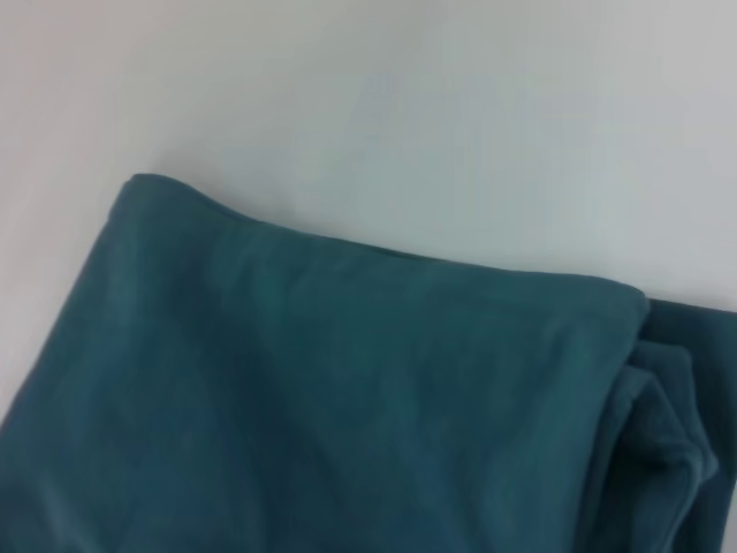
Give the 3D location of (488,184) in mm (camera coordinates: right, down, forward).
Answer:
(49, -40, 301)

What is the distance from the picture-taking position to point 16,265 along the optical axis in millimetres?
383

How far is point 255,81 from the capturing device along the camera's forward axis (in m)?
0.37

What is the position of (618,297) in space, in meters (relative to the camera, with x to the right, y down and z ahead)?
(0.086, 0.007, 0.248)

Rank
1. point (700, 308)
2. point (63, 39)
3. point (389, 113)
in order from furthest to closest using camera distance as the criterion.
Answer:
point (63, 39)
point (389, 113)
point (700, 308)

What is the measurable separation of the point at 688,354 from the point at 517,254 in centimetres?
7.5

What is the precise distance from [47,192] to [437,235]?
23.4 centimetres

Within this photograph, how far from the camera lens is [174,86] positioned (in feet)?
1.29

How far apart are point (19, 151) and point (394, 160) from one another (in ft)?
0.78

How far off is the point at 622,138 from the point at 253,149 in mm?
177

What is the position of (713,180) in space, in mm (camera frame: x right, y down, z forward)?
(128, -37, 268)

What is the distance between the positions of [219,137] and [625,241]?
21.1 cm

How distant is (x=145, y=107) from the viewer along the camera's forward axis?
394 millimetres

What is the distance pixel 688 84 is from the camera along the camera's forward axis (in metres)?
0.29

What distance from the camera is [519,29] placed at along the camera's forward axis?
1.068 feet

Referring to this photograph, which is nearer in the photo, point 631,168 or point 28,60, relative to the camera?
point 631,168

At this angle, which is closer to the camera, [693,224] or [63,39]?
[693,224]

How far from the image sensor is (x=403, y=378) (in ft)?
0.84

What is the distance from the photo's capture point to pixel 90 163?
1.291 ft

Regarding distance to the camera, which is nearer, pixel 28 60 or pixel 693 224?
pixel 693 224

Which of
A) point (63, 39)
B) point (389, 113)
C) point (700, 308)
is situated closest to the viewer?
point (700, 308)

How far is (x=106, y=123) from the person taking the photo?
1.313 feet

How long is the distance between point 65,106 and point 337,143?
0.19 metres
